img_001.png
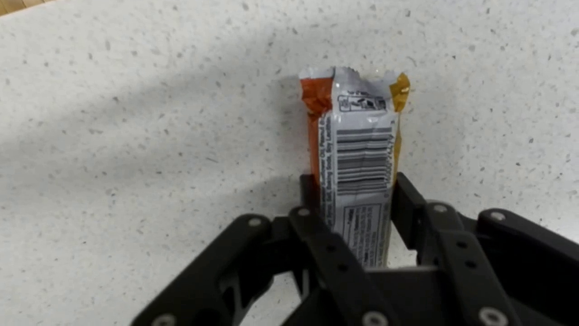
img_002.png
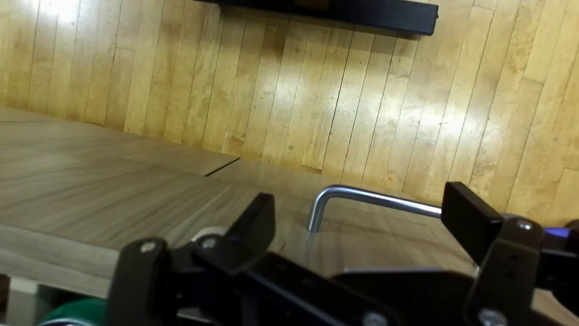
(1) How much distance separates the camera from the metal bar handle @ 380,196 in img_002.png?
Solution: 192 mm
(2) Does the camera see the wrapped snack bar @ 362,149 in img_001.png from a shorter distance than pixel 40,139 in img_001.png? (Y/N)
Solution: Y
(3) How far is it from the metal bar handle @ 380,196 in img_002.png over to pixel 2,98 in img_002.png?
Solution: 1192 mm
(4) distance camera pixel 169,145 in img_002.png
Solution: 849 mm
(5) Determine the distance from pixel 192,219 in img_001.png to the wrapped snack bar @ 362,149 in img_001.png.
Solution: 108 mm
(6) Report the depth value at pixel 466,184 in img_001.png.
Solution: 180 mm
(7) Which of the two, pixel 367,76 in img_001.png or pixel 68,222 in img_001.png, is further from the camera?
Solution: pixel 68,222 in img_001.png
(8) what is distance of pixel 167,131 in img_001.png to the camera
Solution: 170 mm
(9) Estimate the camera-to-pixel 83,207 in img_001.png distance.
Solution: 191 mm
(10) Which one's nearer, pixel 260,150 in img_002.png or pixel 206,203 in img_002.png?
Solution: pixel 206,203 in img_002.png
